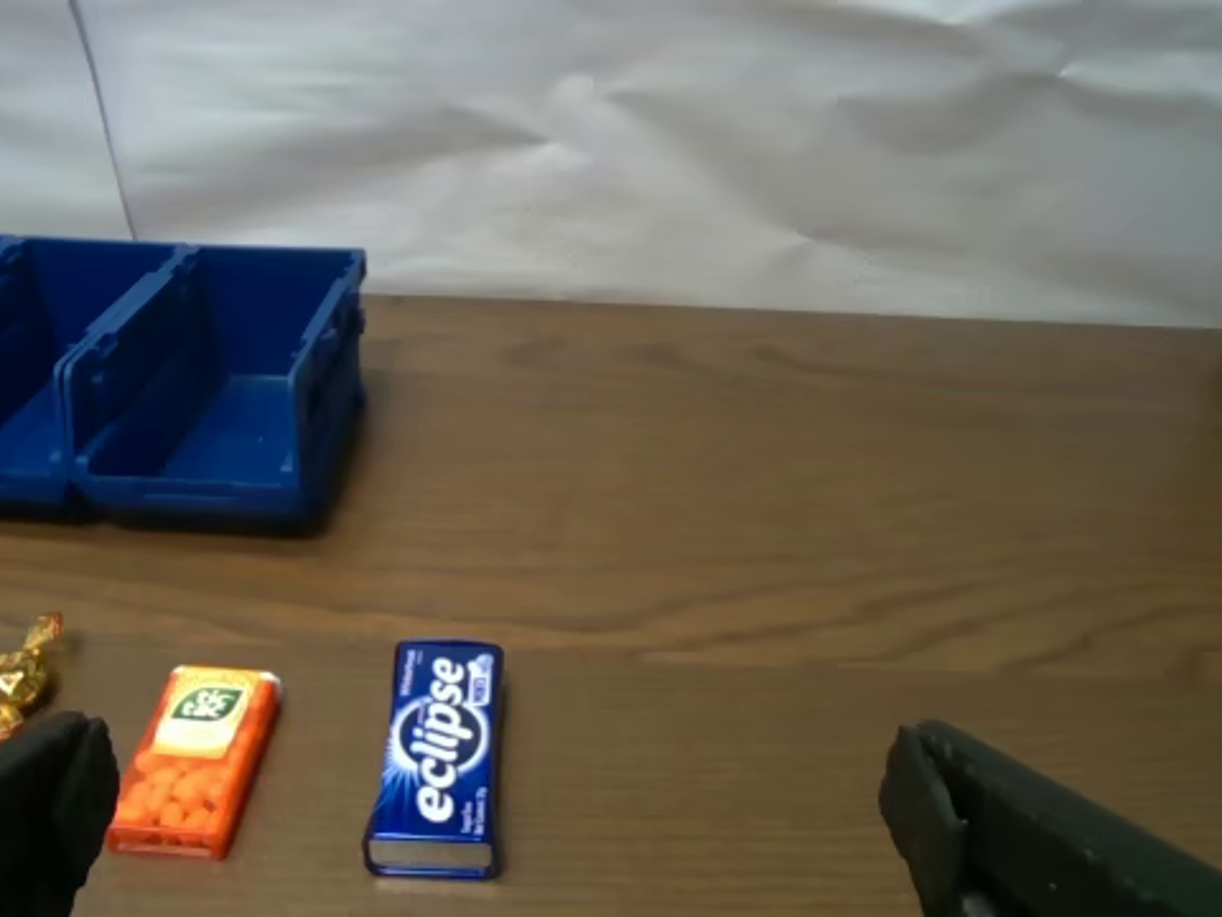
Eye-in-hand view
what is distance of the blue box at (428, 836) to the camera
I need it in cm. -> 24 centimeters
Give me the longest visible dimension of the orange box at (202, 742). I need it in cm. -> 6 centimeters
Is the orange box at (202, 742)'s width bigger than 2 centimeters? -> Yes
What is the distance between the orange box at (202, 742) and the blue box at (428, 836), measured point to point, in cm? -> 8 centimeters
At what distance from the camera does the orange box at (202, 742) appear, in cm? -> 27 centimeters
